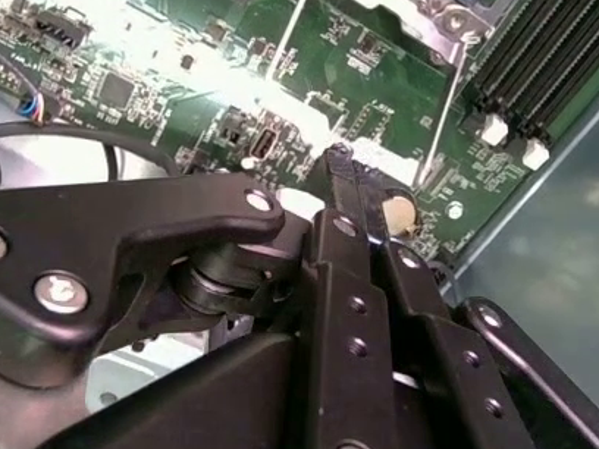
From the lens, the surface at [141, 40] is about 8.4 in away.
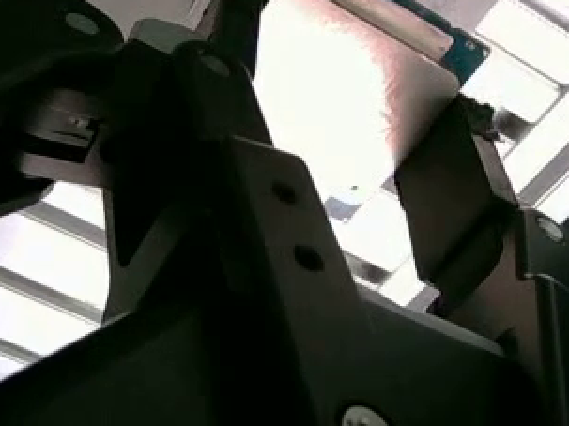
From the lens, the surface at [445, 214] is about 5.4 in away.
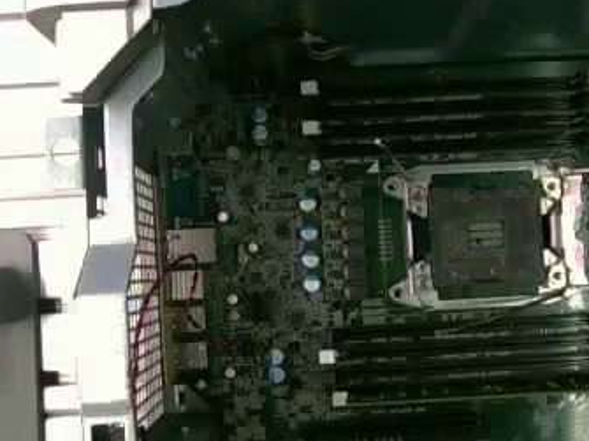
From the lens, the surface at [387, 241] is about 14.2 in away.
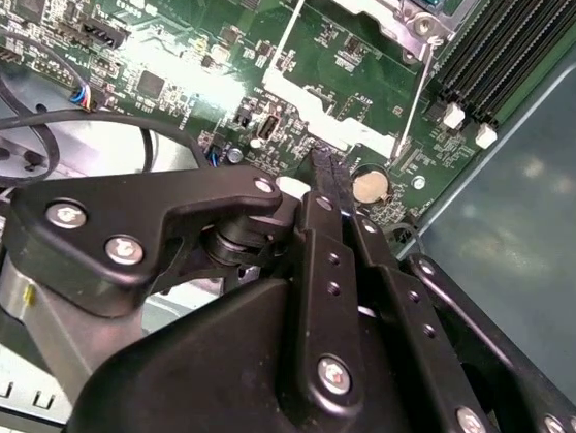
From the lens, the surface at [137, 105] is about 7.9 in away.
